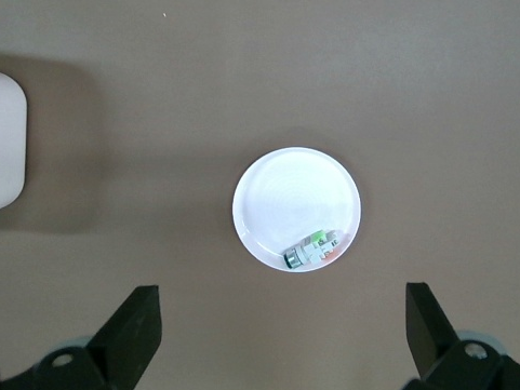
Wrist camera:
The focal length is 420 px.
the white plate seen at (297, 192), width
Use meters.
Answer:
0.181 meters
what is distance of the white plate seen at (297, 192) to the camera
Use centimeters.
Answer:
61.4 centimeters
